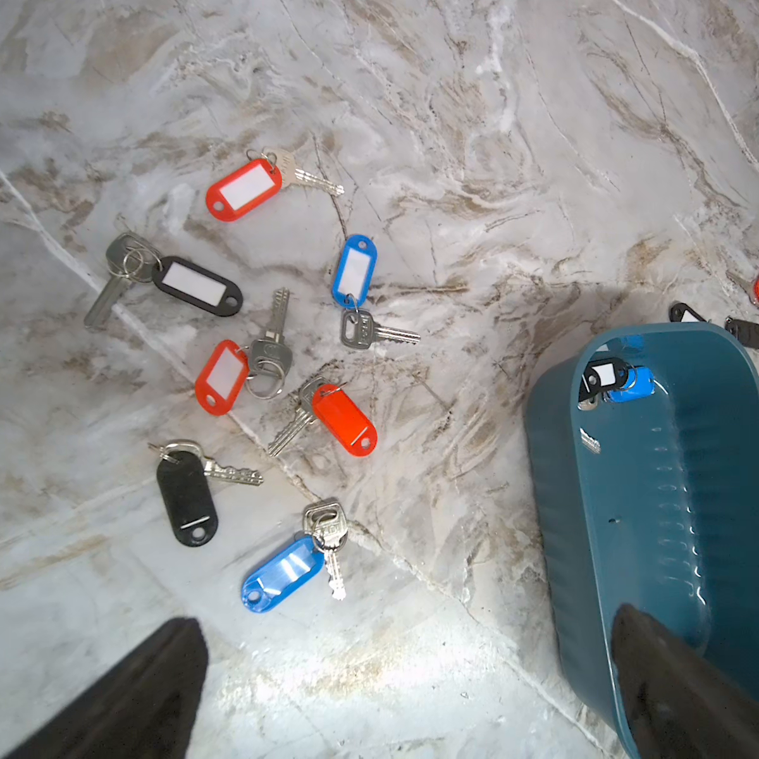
Q: distance from camera to the silver key located at [363, 330]?
(A) 18.0 cm
(B) 40.9 cm
(C) 27.1 cm
A: C
Q: Along the line the hand is pointing, how far ahead of the fingertips does the blue-tagged key located at [296, 565] lie?
(A) 1.9 cm
(B) 3.5 cm
(C) 11.2 cm
(D) 6.2 cm
A: C
Q: Where's the black-tagged key located at [182, 472] relative to the claw, left or right?
(A) right
(B) left
A: B
Q: Moving forward 18 cm along where it's aimed, does the hand stay short of the black-tagged key located at [182, 472]?
(A) No
(B) Yes
A: A
